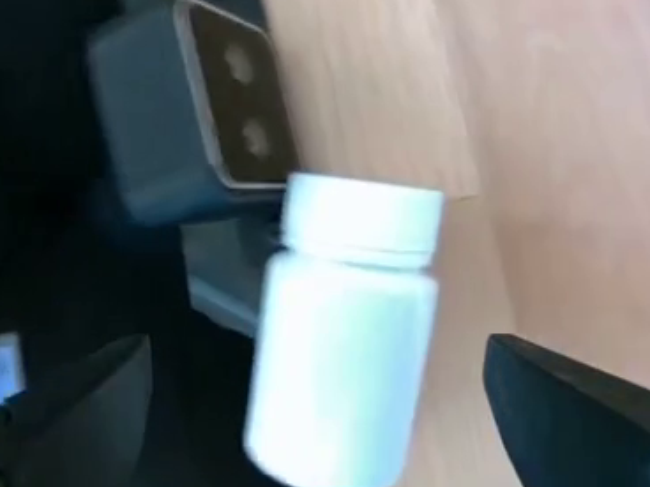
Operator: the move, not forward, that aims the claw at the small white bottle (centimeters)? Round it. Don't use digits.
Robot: one centimetre to the right, one centimetre up
